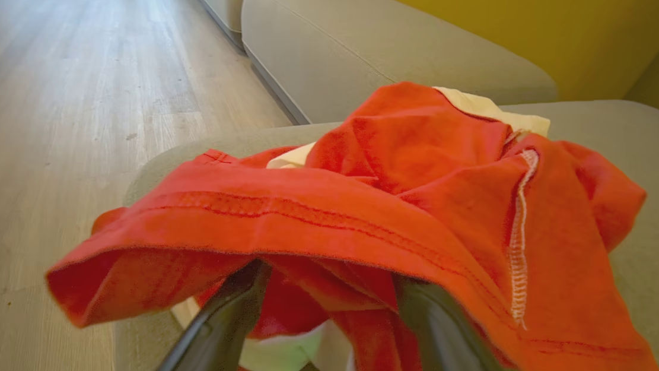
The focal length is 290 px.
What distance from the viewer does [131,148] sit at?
852mm

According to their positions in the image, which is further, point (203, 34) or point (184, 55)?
point (203, 34)

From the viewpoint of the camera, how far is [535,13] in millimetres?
843

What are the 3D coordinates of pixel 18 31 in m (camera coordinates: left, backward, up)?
(1.651, -1.489, 0.822)

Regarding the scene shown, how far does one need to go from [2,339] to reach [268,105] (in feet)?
3.119

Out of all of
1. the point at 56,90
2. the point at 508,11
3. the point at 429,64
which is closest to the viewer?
the point at 429,64

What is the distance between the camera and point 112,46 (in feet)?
4.719

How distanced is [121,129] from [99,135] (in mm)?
60

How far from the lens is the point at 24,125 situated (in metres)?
0.872

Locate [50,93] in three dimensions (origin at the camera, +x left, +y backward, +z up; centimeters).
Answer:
(101.0, -103.4, 33.3)

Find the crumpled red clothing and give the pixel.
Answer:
(423, 177)

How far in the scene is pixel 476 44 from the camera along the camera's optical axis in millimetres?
764

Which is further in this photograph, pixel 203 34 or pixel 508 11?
pixel 203 34

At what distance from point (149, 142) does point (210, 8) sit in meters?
1.403

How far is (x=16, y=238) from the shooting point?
577 millimetres

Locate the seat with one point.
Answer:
(648, 230)

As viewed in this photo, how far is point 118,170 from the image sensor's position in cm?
77.3

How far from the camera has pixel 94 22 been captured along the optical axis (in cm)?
170.0

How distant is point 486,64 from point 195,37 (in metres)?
1.625
